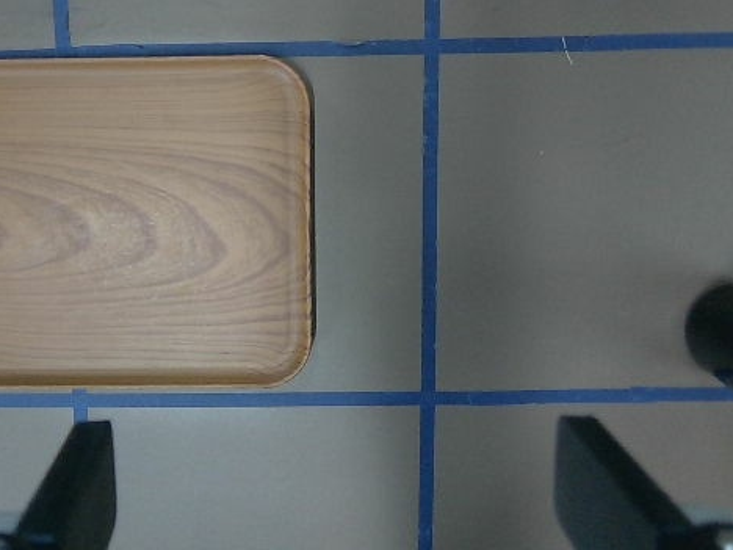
(1) The gripper needs to line up with the tray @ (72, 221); what side-to-side move does that take? Tell me briefly.
Solution: Roughly 150 mm left for the tray.
